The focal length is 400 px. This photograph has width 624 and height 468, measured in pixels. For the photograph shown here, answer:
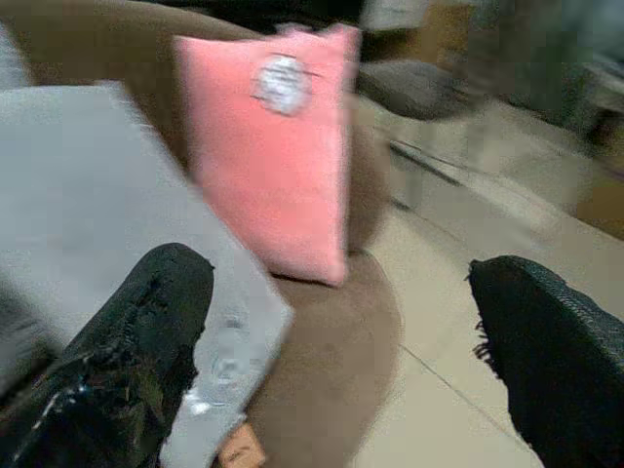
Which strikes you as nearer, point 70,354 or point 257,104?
point 70,354

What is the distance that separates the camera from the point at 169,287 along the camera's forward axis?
0.080 metres

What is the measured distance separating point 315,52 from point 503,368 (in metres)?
0.561

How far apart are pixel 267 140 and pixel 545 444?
54.2cm

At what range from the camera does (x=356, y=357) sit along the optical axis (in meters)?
0.587

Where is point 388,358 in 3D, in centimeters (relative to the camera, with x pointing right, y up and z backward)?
(11.5, -19.2, -60.5)

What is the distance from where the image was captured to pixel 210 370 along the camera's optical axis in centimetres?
42.4

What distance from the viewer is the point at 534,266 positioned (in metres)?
0.091

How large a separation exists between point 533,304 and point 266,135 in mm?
534

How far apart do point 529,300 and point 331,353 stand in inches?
20.79

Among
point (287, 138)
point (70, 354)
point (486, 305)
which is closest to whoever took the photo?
point (70, 354)

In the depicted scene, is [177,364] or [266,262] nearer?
[177,364]

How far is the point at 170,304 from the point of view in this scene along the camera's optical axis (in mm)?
78

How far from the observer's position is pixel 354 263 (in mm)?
754

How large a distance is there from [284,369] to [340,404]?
88 mm

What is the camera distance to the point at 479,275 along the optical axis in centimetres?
10.3

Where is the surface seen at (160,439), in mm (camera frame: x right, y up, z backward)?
(-26, -35, -67)

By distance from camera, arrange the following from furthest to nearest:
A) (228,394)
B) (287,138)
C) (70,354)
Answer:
1. (287,138)
2. (228,394)
3. (70,354)

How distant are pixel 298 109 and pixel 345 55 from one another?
104 mm

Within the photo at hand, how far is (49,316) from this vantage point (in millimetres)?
355

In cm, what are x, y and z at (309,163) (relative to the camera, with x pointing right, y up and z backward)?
(-0.4, 9.9, -57.9)

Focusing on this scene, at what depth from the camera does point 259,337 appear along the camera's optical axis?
1.580 feet

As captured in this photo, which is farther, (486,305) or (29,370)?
(29,370)
